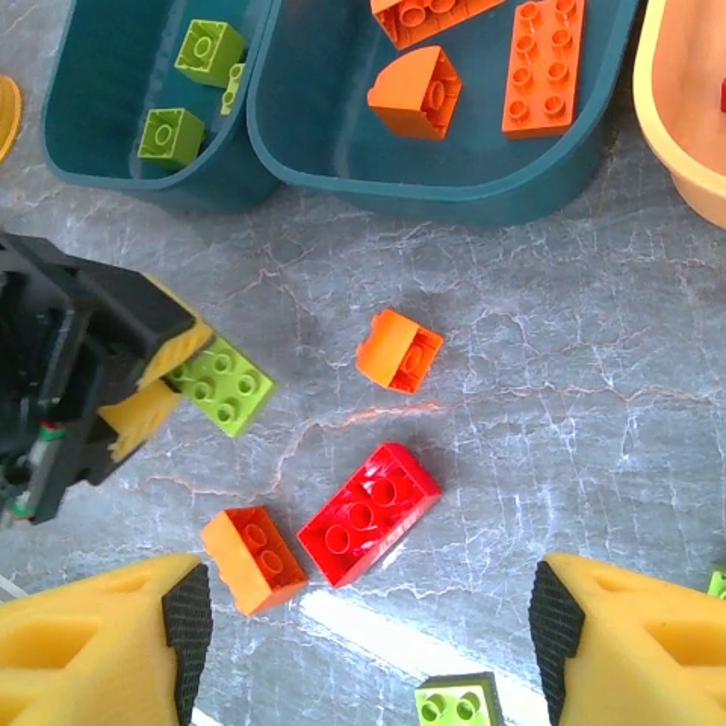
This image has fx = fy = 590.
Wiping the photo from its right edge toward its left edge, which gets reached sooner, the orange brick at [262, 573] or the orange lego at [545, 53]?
the orange lego

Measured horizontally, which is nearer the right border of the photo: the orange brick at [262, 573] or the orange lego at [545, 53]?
the orange lego

